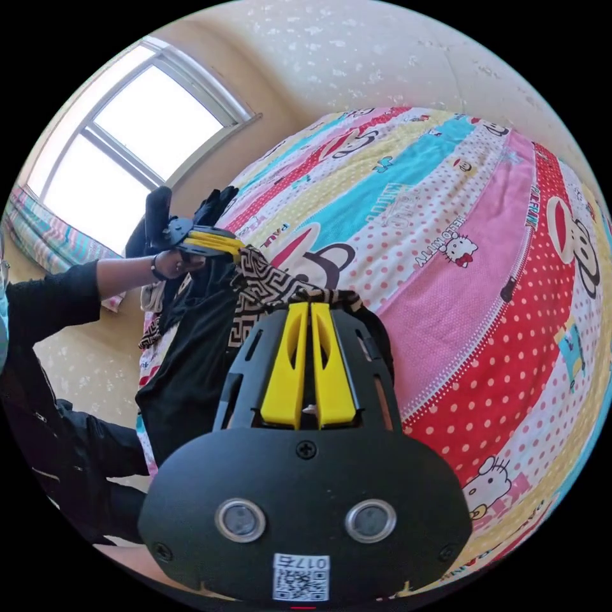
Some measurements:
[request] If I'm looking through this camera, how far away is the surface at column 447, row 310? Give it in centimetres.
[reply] approximately 14.8 centimetres
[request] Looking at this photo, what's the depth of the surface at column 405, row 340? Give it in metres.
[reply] approximately 0.161 metres
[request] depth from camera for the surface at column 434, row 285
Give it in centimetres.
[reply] approximately 16.5 centimetres
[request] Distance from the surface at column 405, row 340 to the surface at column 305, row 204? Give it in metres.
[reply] approximately 0.328 metres
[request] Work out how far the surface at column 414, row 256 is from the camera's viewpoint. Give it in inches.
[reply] approximately 7.5 inches
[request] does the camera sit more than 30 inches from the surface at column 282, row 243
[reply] no
